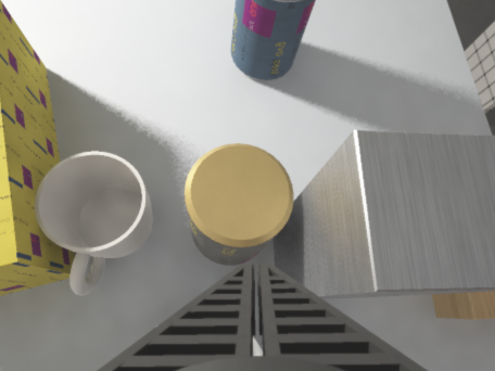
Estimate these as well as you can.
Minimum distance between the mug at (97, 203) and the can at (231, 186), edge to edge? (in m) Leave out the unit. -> 0.03
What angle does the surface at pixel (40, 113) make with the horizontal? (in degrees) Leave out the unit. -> 90
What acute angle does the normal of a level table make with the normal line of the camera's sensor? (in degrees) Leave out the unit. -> 21
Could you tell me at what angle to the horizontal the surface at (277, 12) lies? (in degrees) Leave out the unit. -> 90
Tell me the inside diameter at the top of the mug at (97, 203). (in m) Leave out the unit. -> 0.07
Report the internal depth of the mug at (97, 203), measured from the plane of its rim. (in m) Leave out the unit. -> 0.07
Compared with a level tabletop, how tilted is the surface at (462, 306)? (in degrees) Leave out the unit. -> 90
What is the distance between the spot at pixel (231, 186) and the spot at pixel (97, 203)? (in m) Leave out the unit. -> 0.16
